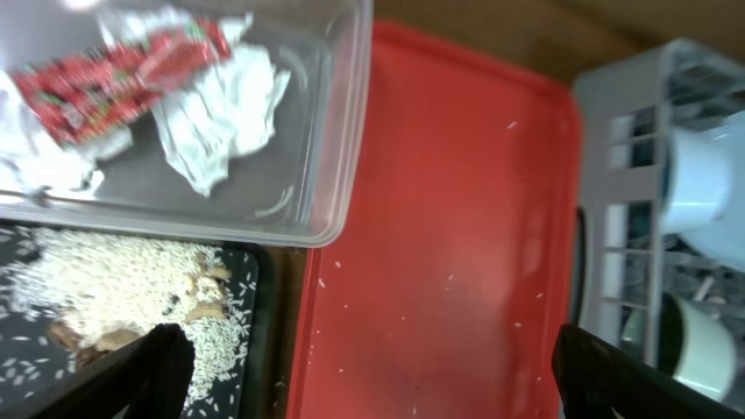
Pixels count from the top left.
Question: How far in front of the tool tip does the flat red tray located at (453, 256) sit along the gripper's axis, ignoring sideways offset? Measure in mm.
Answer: roughly 254 mm

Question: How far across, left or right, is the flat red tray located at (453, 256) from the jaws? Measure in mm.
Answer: 82 mm to the right

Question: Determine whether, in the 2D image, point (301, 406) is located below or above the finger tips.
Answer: below

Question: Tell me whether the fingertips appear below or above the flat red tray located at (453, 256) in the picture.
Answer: below

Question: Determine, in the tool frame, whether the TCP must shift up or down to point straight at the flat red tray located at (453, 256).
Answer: down

